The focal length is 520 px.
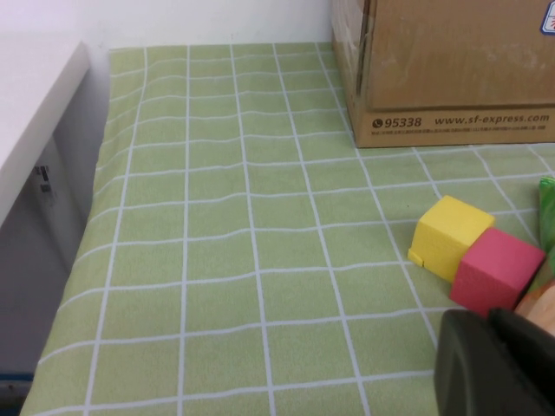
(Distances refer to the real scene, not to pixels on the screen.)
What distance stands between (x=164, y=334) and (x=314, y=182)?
0.180 m

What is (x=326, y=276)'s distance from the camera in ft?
1.152

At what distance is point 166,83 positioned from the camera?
0.562 metres

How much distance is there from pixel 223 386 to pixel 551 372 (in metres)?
0.231

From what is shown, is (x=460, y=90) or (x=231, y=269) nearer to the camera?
(x=231, y=269)

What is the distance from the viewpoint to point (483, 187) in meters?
0.423

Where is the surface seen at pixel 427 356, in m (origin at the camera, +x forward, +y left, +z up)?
(0.306, -0.089, -0.082)

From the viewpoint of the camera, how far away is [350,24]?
453mm

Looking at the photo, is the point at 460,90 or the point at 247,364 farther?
the point at 460,90

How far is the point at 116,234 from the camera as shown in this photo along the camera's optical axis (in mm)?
387

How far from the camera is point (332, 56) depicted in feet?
1.984

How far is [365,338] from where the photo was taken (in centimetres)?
31.5

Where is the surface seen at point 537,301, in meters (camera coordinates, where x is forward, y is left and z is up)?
(0.265, -0.132, -0.043)

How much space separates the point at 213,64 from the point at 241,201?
24.6cm

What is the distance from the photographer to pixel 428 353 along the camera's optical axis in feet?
1.009

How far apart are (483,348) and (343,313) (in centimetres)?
24.1

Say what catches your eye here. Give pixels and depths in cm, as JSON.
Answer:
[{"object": "pink cube", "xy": [497, 268], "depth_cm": 30.6}, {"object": "yellow cube", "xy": [451, 235], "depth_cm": 32.9}]

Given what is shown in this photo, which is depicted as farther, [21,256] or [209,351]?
[21,256]
